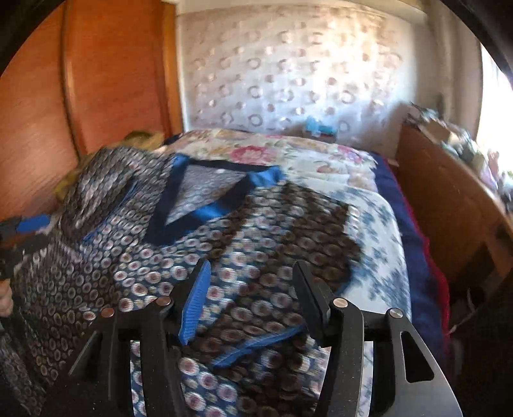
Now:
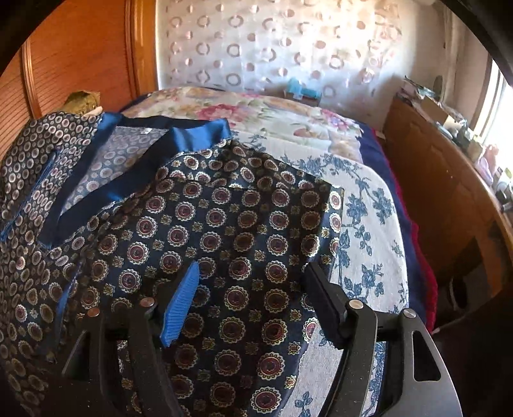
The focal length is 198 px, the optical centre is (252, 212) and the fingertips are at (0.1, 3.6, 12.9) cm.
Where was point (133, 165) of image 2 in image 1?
[221, 195]
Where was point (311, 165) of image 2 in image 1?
[337, 194]
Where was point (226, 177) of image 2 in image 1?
[289, 203]
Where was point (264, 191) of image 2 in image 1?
[312, 212]
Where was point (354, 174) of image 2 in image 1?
[366, 198]
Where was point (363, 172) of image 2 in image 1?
[373, 197]
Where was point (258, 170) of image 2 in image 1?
[307, 199]
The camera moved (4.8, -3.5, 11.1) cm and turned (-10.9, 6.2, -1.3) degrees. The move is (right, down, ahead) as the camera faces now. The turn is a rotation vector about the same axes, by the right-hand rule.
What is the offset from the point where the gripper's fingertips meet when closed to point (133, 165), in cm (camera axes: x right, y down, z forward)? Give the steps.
In image 1: (221, 195)
Lens distortion: too large to triangulate
Depth: about 17.7 cm
Right of the camera: about -12.5 cm
Down from the camera: about -5.0 cm
Offset = (right, down, depth) - fingertips = (-12.5, -5.0, 17.7) - (0.1, 3.6, 12.9) = (-12.6, -8.6, 4.8) cm
Between the fingers? no
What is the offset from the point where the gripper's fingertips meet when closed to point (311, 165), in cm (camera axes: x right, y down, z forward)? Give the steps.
In image 1: (337, 194)
Lens distortion: small
Without the rotation = (337, 194) rotated by (10.9, -6.2, 1.3) degrees = (316, 158)
Shift in y = 158 - 165 = -7 px, too small to triangulate
Depth: about 20.5 cm
Right of the camera: about 6.5 cm
Down from the camera: about -5.2 cm
Offset = (right, down, depth) - fingertips = (6.5, -5.2, 20.5) - (0.1, 3.6, 12.9) = (6.4, -8.8, 7.6) cm
Between the fingers? no
